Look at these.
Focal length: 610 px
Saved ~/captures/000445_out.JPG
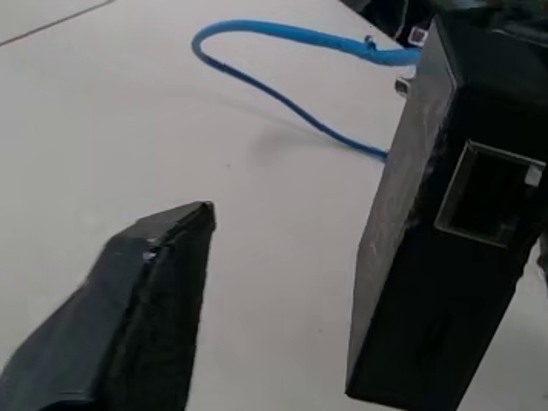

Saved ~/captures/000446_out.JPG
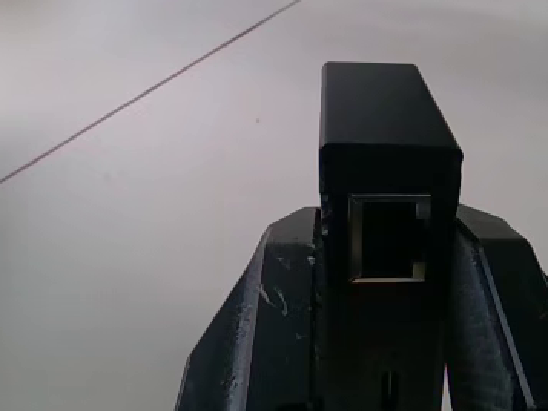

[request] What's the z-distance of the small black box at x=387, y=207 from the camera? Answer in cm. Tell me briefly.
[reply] Around 8.1 cm.
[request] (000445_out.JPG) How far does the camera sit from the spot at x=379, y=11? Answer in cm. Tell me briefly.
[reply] 82.1 cm or so.
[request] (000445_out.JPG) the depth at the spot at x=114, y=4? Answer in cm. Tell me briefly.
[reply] The depth is 41.9 cm.
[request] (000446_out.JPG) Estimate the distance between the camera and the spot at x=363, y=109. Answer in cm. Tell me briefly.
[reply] 9.1 cm or so.
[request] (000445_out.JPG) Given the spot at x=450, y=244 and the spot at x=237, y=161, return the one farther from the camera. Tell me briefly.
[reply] The spot at x=237, y=161 lies farther out.
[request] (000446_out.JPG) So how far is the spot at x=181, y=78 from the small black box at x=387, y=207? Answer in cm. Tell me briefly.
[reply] Roughly 18.8 cm.
